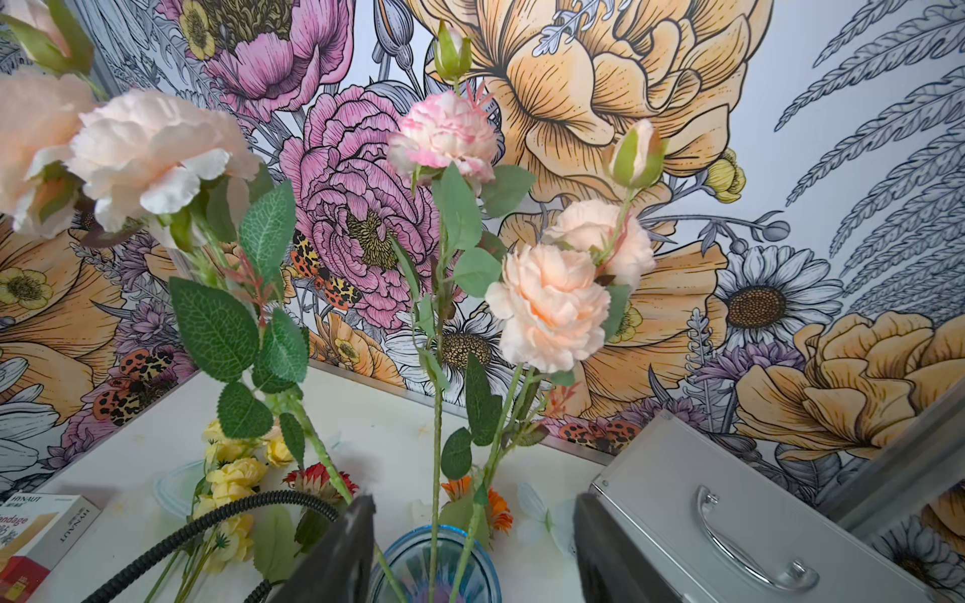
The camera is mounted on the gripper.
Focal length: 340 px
Quick one: lateral offset from the jaws to the vase at (407, 556)? Use mm.
Answer: 55 mm to the left
How much further along its pointing direction must the tool tip go to reach the level of the vase at (407, 556)? Use mm.
Answer: around 99 mm
you need to point at the vase at (407, 556) - up or down in your camera picture?
Answer: down
